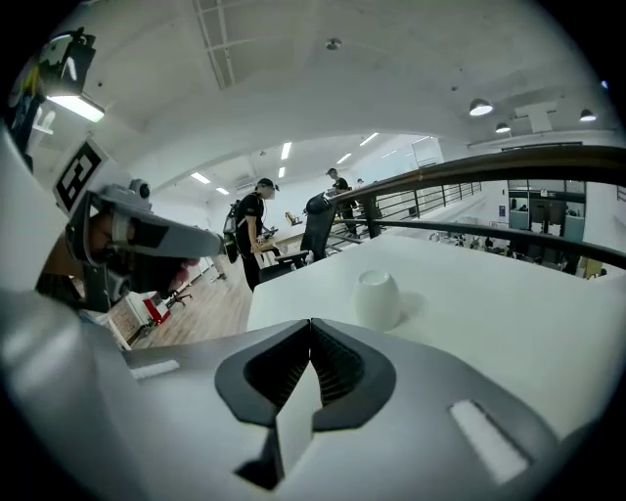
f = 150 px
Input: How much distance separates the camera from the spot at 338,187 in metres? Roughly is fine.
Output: 3.1 metres
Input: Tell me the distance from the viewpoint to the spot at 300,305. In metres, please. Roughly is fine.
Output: 0.3 metres
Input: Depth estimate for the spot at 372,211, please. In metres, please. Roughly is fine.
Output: 0.9 metres
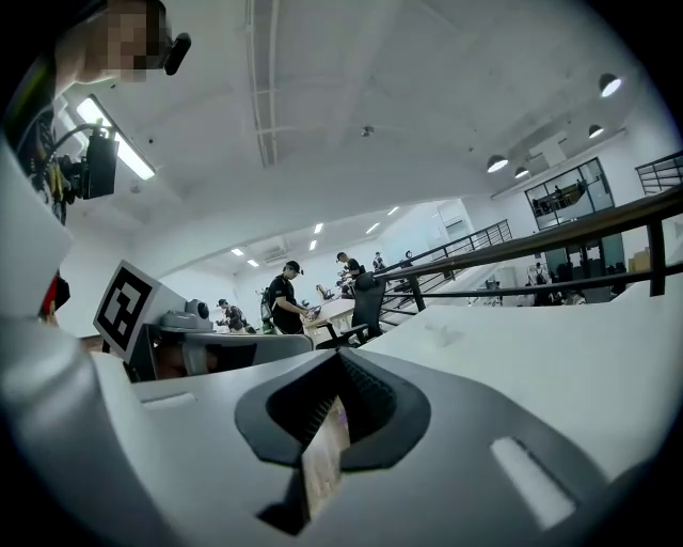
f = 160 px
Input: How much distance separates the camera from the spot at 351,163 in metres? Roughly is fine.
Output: 2.7 metres
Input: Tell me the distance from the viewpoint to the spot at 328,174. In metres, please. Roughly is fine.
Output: 2.6 metres
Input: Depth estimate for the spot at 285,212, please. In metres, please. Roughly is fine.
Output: 2.5 metres
